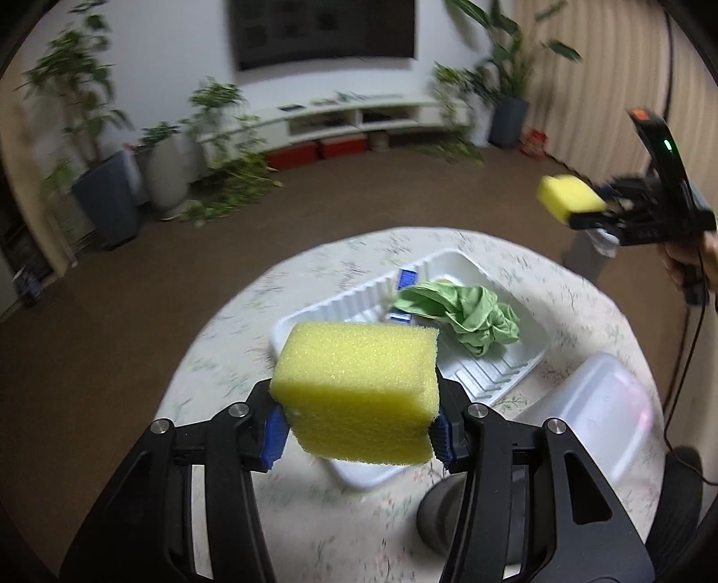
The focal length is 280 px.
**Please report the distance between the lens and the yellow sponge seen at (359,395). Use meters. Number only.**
0.074

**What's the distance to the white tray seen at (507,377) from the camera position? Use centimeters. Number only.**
25.2

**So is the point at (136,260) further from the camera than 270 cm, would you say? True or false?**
False.

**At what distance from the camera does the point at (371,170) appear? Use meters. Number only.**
1.662

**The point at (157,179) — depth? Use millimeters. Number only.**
1161

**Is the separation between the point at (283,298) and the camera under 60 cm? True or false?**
True.

